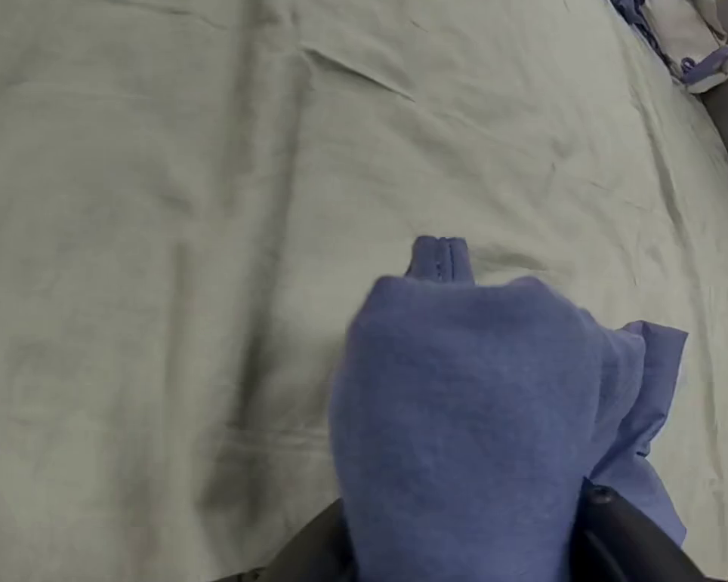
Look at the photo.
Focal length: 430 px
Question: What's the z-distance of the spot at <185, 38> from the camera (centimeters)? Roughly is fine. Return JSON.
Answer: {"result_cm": 16}

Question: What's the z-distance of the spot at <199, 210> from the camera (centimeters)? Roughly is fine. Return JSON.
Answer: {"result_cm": 15}

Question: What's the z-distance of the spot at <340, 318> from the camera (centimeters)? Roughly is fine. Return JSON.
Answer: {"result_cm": 16}

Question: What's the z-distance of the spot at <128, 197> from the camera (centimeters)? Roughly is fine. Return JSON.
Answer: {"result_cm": 14}

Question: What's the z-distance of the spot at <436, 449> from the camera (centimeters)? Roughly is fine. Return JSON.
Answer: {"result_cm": 7}

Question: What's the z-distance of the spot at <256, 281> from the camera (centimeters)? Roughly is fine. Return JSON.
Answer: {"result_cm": 15}

